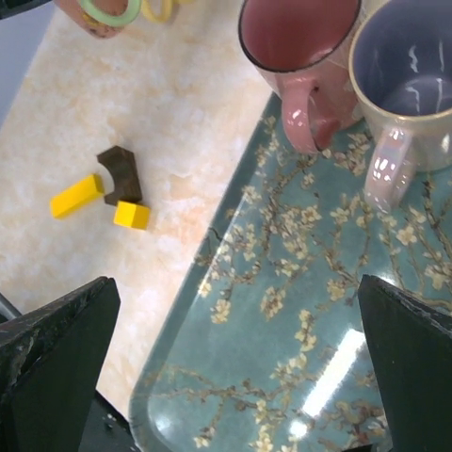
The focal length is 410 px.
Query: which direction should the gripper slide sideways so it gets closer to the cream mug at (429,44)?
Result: right
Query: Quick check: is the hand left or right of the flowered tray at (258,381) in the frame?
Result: left
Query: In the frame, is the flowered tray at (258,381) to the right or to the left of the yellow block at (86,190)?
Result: right
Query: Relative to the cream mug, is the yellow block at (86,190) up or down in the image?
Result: down
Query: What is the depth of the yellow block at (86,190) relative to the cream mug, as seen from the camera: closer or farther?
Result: farther
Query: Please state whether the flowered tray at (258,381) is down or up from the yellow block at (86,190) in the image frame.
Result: down
